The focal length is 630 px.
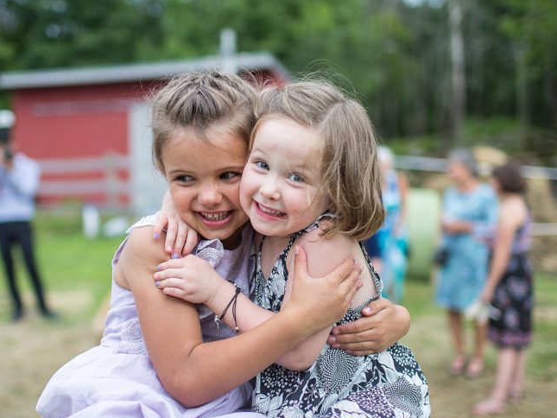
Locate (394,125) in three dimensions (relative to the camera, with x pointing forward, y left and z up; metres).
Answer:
(30.60, -5.52, 3.98)

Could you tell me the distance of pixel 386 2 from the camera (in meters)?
27.6

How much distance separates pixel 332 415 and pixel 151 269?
2.00 ft

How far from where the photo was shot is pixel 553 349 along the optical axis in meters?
5.70

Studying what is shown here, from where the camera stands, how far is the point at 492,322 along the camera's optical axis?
4.61m

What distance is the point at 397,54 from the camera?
2761cm

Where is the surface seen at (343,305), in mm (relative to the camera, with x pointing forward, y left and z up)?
(1594, -163, -245)

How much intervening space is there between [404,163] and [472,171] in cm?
966

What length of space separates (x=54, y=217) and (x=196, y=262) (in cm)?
1258

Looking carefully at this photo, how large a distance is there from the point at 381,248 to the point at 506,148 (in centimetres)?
628

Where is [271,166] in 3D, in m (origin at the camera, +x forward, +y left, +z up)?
(1.59, 0.02, 0.11)

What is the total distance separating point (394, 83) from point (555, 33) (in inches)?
967

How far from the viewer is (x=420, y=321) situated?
261 inches

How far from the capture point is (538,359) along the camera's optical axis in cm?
545

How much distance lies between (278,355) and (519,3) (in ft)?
20.5

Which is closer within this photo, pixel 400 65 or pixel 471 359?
pixel 471 359

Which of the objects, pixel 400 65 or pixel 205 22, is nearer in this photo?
pixel 205 22

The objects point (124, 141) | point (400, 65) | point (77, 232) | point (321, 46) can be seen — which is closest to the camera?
point (77, 232)

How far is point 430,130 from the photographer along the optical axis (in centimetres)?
2984

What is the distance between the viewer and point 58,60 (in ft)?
68.9

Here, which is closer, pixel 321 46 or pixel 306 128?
pixel 306 128

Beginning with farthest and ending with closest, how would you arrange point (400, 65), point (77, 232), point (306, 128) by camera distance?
point (400, 65)
point (77, 232)
point (306, 128)

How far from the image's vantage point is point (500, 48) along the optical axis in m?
19.5
